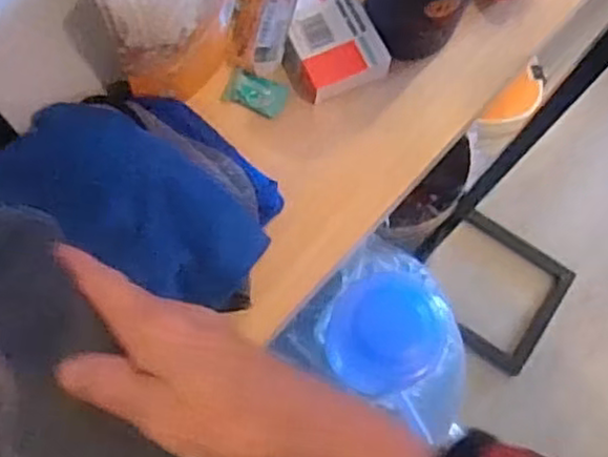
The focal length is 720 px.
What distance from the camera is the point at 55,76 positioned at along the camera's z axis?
427mm

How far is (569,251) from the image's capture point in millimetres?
1120

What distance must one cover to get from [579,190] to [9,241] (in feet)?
3.223

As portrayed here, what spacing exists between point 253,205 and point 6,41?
7.04 inches

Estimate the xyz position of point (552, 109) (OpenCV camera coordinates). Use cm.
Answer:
(21.6, -10.4, 64.3)

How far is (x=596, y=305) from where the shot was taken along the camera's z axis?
1.107 metres

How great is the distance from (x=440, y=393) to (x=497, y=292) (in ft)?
1.196

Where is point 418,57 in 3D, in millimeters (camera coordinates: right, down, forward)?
(81, -123, 519)

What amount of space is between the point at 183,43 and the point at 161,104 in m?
0.059

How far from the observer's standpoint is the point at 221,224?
43.9 cm

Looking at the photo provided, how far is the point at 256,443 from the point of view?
26.8cm

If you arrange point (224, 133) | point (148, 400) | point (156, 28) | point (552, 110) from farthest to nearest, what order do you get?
point (552, 110), point (224, 133), point (156, 28), point (148, 400)

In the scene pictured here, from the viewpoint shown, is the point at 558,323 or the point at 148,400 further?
the point at 558,323

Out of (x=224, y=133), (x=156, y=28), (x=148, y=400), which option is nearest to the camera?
(x=148, y=400)

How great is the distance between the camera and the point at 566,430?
1064 mm

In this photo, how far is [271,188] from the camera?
18.90 inches

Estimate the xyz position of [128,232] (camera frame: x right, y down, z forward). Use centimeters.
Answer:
(-10.5, 0.2, 42.4)

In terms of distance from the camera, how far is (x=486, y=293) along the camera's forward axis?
108.0 cm

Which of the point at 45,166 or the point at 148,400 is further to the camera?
the point at 45,166

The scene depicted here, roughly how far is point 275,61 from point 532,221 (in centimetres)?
72.8

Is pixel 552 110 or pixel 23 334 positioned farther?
pixel 552 110

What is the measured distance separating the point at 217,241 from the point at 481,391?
71.9 centimetres

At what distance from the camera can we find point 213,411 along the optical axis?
0.268 metres
